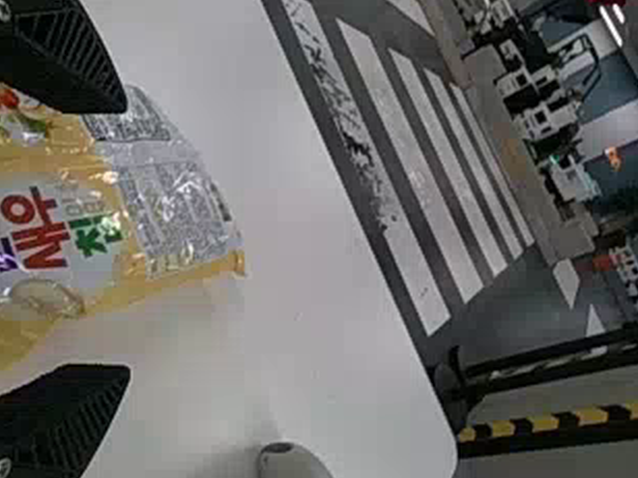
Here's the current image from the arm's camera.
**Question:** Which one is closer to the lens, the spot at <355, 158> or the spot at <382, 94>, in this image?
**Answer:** The spot at <355, 158> is closer.

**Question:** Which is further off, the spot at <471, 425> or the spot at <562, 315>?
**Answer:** The spot at <562, 315>.

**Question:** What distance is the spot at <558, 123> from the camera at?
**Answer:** The spot at <558, 123> sits about 8.64 m away.

